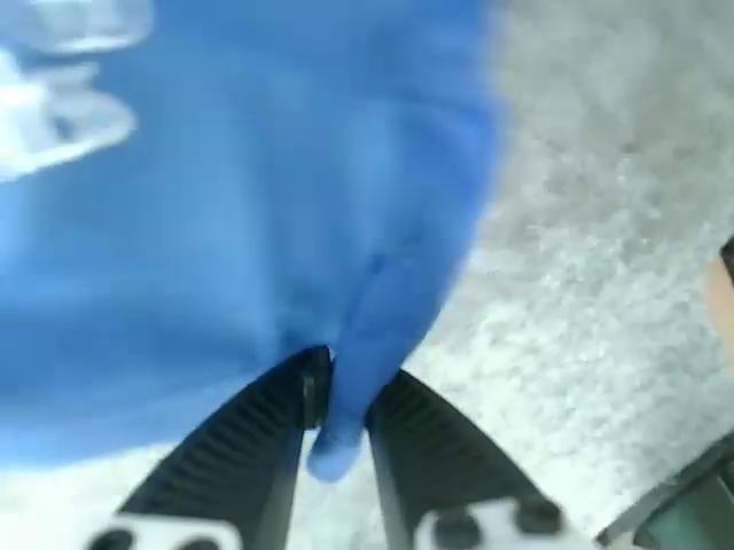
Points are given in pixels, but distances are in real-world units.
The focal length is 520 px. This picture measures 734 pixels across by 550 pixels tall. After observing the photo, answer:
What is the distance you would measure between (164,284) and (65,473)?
0.283ft

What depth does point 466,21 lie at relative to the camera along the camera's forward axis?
85 millimetres

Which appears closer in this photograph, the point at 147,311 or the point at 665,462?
the point at 147,311

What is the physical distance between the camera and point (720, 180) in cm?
10.9

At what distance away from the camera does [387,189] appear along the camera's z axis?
101 mm

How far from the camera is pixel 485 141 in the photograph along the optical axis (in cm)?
9.8

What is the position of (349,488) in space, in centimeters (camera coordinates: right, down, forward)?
(-0.5, 6.8, 16.5)

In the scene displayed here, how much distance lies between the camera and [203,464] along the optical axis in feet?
0.298

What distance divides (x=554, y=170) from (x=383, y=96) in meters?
0.040

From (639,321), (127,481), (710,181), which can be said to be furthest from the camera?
(127,481)

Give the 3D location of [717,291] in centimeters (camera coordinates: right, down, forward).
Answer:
(8.6, 0.4, 12.7)

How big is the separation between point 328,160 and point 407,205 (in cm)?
1.8

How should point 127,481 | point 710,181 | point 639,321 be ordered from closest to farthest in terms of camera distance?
point 710,181
point 639,321
point 127,481

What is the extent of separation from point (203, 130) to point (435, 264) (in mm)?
53

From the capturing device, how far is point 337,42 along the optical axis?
0.085m

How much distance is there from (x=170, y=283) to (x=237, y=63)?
0.159 feet

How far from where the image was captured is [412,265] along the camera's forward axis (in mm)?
112

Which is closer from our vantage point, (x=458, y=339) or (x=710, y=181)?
(x=710, y=181)

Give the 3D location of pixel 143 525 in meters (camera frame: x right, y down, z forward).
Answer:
(-0.032, 0.036, 0.075)

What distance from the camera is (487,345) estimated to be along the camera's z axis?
5.27 inches

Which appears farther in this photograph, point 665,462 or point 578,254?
point 665,462

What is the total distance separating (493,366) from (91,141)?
0.348 feet

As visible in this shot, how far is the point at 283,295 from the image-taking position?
0.114 m
